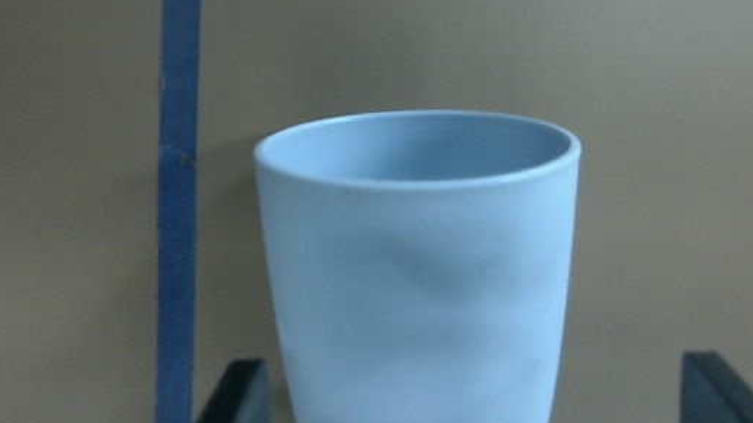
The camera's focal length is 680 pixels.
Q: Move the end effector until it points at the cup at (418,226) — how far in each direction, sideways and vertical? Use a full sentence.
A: Along its own axes, the gripper should go toward the cup at (418,226) by 12 mm to the left and 39 mm up.
